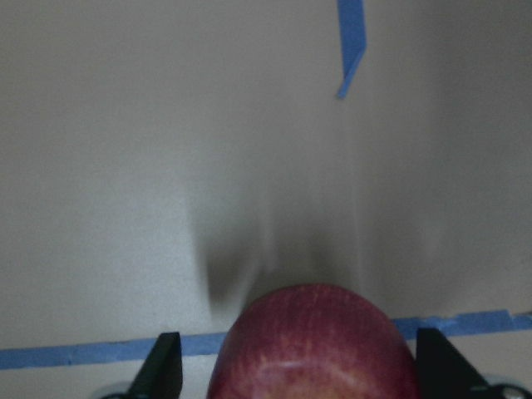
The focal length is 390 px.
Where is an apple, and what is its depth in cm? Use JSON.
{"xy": [309, 341], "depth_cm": 12.4}
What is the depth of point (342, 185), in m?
0.159
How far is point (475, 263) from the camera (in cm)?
16.0
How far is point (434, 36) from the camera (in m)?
0.149
